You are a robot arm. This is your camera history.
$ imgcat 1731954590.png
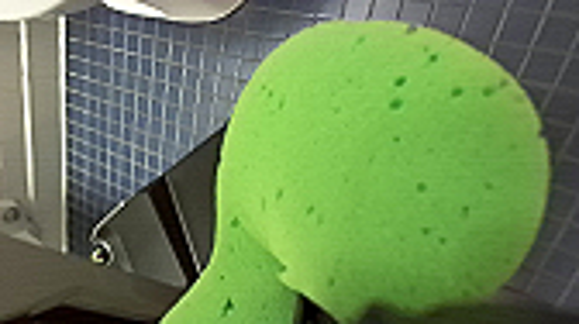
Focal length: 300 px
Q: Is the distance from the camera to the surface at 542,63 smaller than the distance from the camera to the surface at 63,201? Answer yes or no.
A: yes
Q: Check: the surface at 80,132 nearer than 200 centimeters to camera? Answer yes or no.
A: yes
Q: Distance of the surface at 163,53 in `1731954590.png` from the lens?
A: around 78.7 centimeters
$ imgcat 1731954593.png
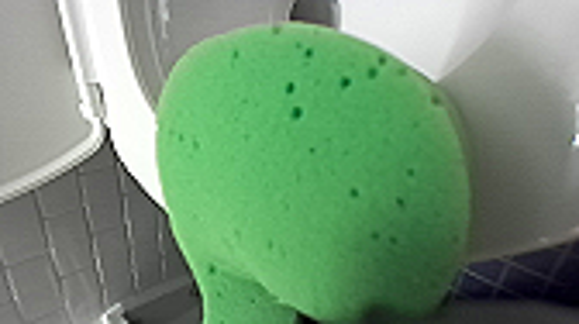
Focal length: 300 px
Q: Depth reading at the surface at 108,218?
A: around 73.4 centimeters
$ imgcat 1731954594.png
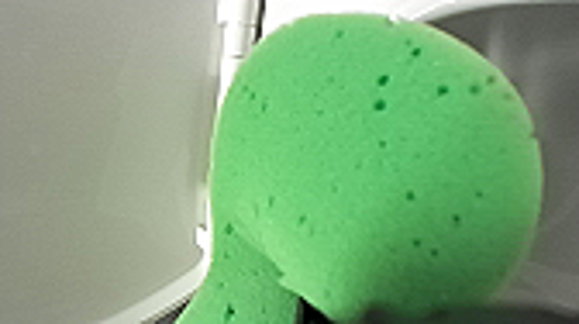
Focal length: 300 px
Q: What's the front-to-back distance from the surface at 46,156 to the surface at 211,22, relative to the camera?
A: around 3.0 centimeters
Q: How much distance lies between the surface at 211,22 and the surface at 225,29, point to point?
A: around 1.3 centimeters
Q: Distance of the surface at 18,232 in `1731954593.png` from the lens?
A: around 60.4 centimeters
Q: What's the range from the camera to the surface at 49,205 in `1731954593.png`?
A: around 63.0 centimeters
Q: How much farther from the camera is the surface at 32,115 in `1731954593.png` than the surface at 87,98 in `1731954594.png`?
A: 12.9 centimeters
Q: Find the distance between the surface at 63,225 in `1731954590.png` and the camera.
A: around 113.7 centimeters
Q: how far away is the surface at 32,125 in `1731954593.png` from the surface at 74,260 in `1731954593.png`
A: around 50.6 centimeters
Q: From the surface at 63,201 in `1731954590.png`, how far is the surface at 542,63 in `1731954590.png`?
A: around 141.2 centimeters
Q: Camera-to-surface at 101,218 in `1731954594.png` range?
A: around 22.6 centimeters
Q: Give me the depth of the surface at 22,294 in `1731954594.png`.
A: around 21.2 centimeters
